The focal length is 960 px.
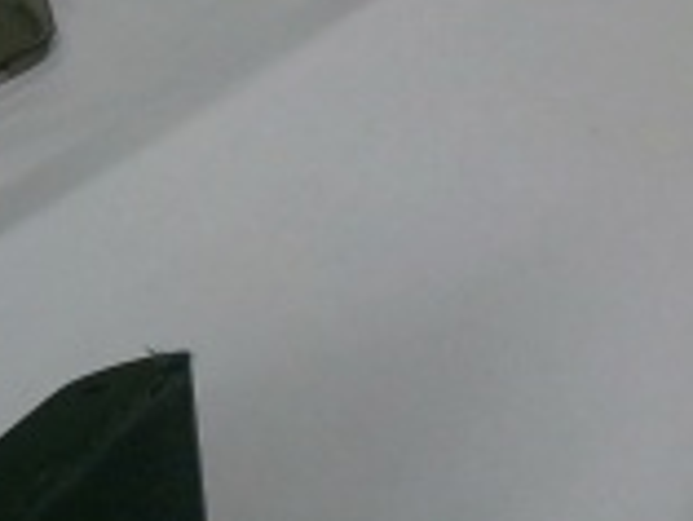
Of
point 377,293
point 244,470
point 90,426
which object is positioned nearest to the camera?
point 90,426

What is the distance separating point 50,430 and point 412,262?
95 mm

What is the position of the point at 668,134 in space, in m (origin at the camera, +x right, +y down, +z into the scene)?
(0.066, -0.026, 0.191)

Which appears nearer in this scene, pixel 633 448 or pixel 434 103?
pixel 633 448

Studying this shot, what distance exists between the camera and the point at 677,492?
0.457 ft

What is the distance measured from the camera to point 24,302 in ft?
0.536

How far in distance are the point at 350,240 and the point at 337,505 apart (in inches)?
2.00

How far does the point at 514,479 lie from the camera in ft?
0.464

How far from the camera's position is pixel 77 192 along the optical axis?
17.9cm

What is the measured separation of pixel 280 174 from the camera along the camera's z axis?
18.2cm

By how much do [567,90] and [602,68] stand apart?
12 mm

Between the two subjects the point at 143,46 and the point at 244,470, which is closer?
the point at 244,470

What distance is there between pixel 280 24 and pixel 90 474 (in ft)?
0.490

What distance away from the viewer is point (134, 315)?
16.2 cm

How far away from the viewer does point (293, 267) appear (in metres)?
0.168

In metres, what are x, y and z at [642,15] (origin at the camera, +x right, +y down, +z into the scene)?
(0.068, -0.056, 0.216)

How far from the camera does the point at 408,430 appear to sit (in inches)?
5.81

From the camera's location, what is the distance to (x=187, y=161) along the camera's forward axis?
18.4 centimetres

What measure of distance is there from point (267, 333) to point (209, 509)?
0.032 metres

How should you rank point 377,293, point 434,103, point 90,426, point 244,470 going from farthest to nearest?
1. point 434,103
2. point 377,293
3. point 244,470
4. point 90,426

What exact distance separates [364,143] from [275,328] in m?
0.046

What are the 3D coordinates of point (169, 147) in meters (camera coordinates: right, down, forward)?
(-0.031, -0.020, 0.186)

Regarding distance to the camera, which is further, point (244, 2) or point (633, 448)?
point (244, 2)
